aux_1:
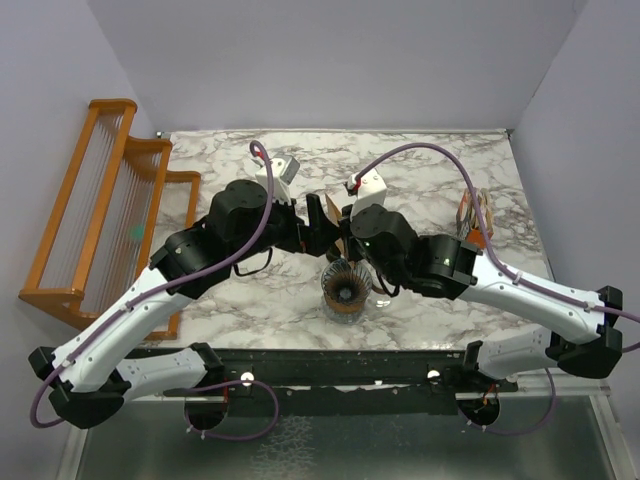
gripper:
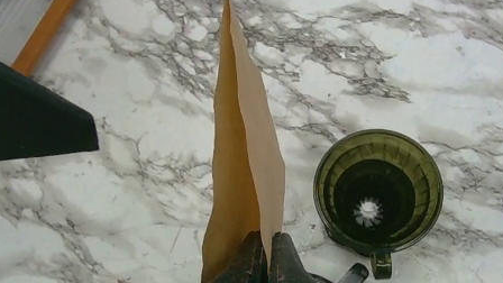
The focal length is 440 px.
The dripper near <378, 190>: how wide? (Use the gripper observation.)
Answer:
106 mm
